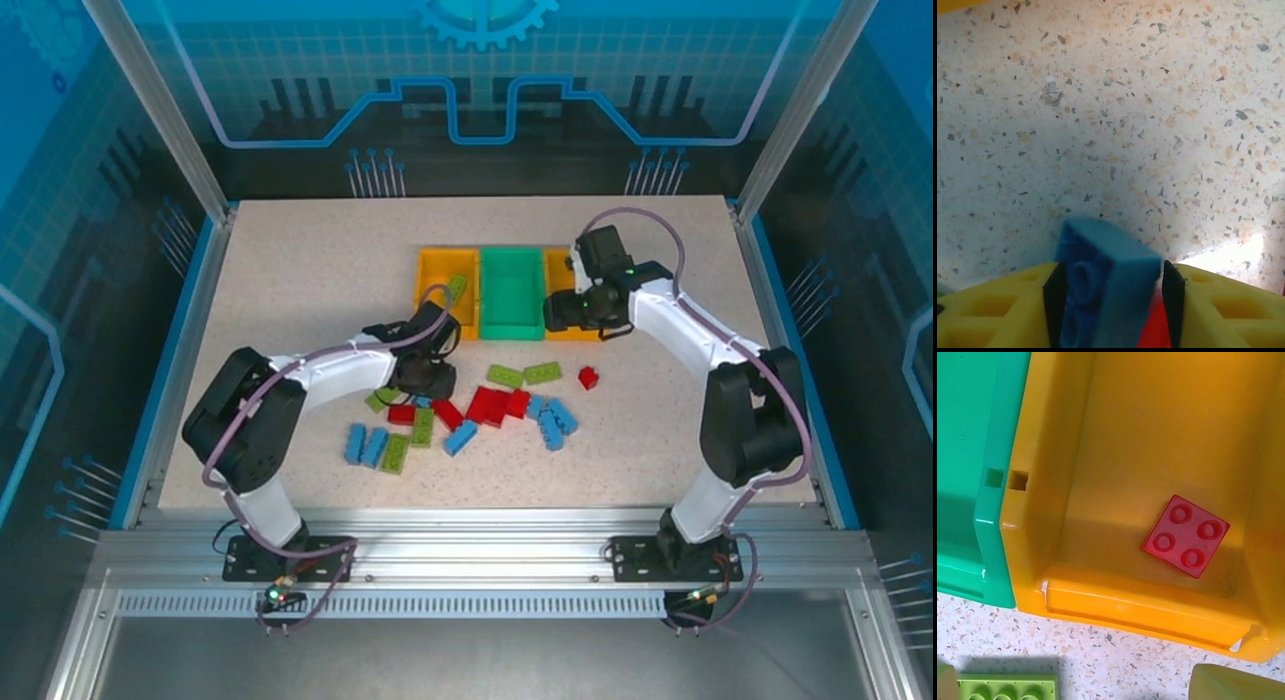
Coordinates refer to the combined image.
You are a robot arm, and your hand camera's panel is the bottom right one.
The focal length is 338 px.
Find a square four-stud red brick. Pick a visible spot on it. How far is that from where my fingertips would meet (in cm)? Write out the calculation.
Where the fingertips would meet: at (1073, 680), depth: about 9.3 cm
Square four-stud red brick: at (1185, 536), depth: about 16.6 cm
Ahead = object depth - fingertip depth = 16.6 - 9.3 = 7.3 cm
Right of the fingertips: about 5.7 cm
Down from the fingertips: about -4.4 cm
Distance = sqrt(ahead^2 + right^2 + down^2) = sqrt(7.3^2 + 5.7^2 + (-4.4)^2) = 10.3 cm
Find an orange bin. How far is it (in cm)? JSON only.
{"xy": [1136, 597], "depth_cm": 14.8}
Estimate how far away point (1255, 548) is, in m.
0.164
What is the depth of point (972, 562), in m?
0.159
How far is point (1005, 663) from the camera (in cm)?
20.4
